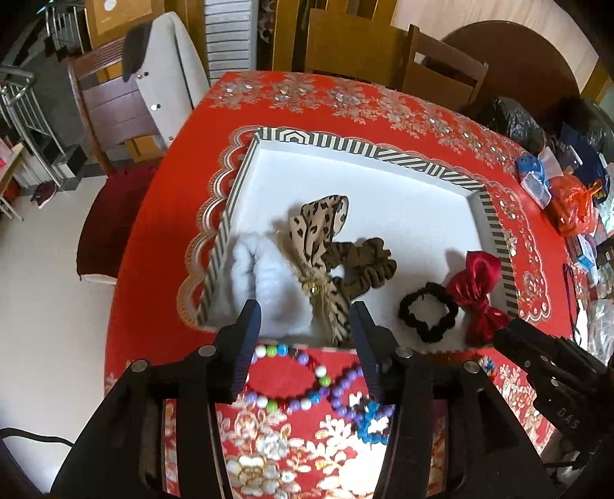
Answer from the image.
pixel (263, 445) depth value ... 14.6 cm
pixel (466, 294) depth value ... 21.1 cm
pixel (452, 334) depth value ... 20.2 cm
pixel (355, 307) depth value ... 10.8 cm
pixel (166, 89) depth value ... 48.6 cm
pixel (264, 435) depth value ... 15.1 cm
